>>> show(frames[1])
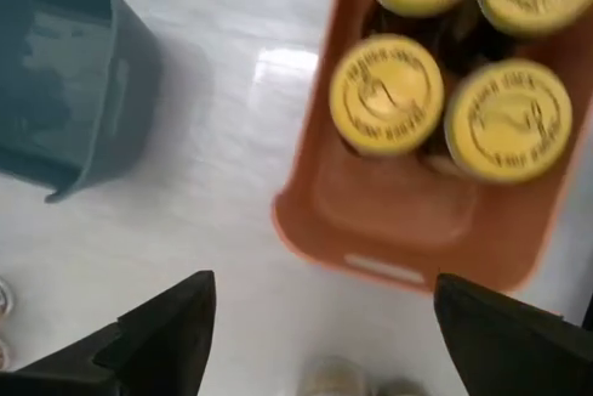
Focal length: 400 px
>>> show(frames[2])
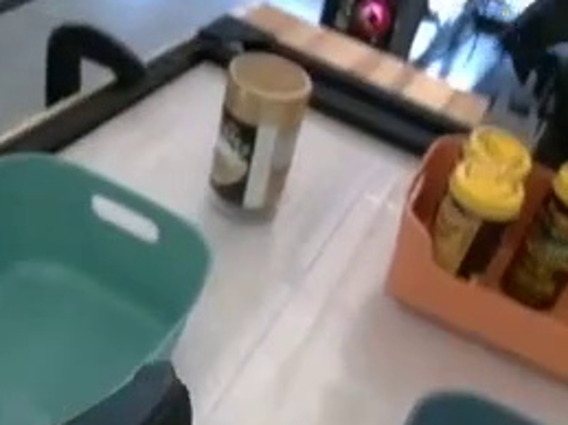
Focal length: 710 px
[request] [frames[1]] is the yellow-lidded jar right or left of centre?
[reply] right
